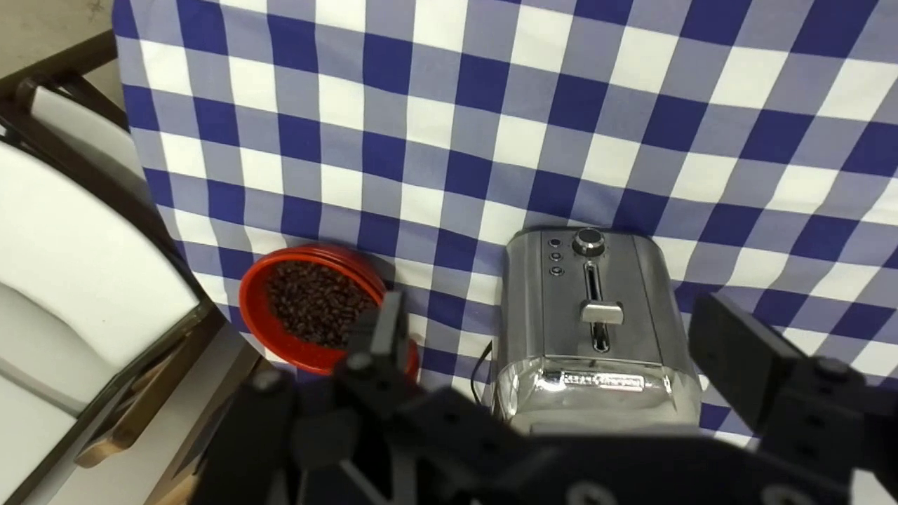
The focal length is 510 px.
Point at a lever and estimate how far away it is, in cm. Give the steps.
Pixel: (602, 313)
Edge pixels: (581, 311), (623, 313)
Span in pixels = √((623 - 581)² + (313 - 311)²) = 42 px
Physical span ≈ 2.9 cm
Depth = focal length × physical span / span in pixels = 510 × 2.9 / 42 = 35.2 cm
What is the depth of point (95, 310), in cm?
95.9
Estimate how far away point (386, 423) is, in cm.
9.8
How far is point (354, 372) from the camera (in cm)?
11.2
